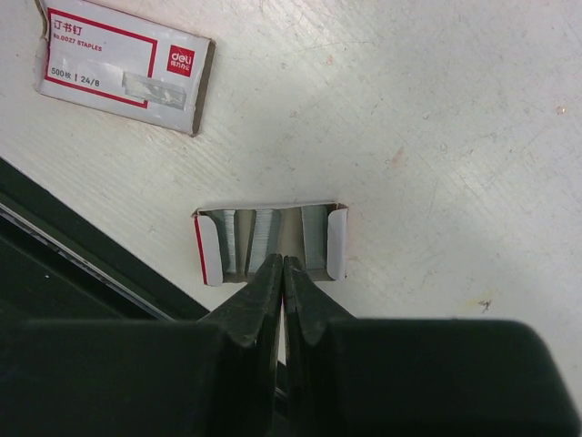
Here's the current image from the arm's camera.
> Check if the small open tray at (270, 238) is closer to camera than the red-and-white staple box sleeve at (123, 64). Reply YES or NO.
NO
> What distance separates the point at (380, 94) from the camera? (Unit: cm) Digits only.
15.8
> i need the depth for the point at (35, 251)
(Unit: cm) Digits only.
18.5
